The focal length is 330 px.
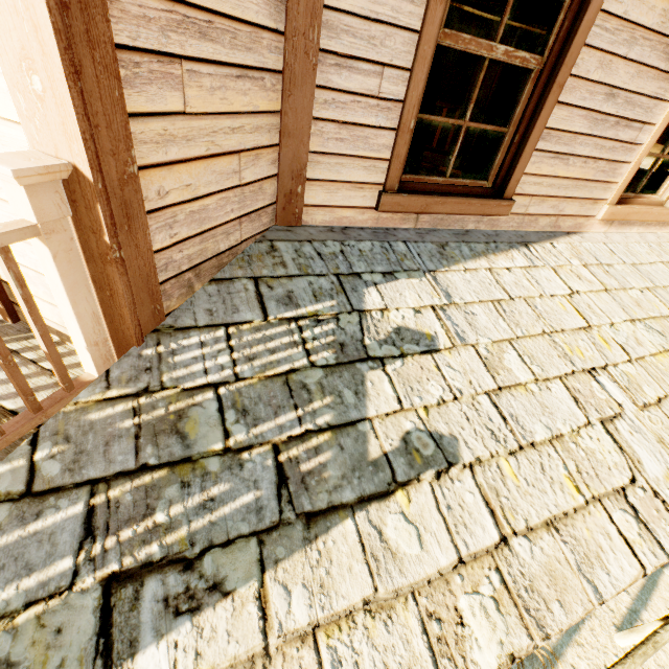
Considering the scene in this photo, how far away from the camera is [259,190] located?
1949 millimetres

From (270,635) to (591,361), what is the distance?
7.82ft

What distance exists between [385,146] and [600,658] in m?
5.99

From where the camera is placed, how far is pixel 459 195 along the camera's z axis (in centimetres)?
261

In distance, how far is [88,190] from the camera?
3.58ft

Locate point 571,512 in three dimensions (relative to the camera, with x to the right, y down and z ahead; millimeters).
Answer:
(1096, 825, 1548)

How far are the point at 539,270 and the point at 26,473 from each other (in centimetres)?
336

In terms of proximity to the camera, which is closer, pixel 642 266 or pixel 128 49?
pixel 128 49

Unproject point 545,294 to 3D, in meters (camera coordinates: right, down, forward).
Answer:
(1.63, -0.31, 2.58)

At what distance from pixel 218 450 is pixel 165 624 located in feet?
1.72

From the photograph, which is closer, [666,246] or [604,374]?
[604,374]

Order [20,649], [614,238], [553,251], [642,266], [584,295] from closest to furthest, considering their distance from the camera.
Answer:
[20,649]
[584,295]
[553,251]
[642,266]
[614,238]

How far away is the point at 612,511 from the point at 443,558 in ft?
3.15

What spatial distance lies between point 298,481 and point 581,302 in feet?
8.58

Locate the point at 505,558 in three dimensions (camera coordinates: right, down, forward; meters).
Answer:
(0.69, 0.91, 1.35)

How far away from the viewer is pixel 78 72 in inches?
36.6

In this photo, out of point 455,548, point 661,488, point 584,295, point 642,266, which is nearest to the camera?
point 455,548

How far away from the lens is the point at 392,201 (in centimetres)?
239

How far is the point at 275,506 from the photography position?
125cm

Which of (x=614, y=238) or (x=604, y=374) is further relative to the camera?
(x=614, y=238)

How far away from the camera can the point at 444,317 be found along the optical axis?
2127 mm

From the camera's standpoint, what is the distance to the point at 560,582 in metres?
1.35

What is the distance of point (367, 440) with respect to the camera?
150 centimetres
